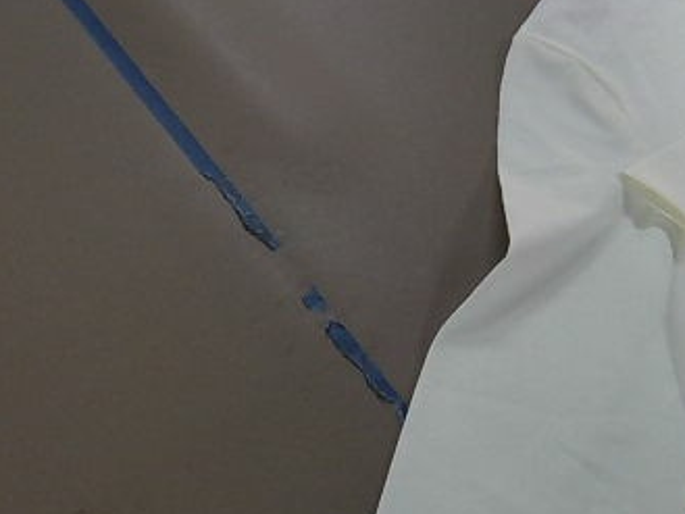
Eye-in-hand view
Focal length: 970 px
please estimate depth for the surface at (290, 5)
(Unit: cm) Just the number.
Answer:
57.9
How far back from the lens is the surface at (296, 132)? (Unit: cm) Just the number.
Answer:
53.1
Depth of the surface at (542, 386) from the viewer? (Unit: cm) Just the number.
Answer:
46.4
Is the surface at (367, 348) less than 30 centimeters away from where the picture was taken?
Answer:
no
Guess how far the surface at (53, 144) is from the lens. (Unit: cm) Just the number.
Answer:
51.0
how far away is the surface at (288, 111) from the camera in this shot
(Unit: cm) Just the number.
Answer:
53.7
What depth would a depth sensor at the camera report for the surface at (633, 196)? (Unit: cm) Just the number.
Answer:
52.5
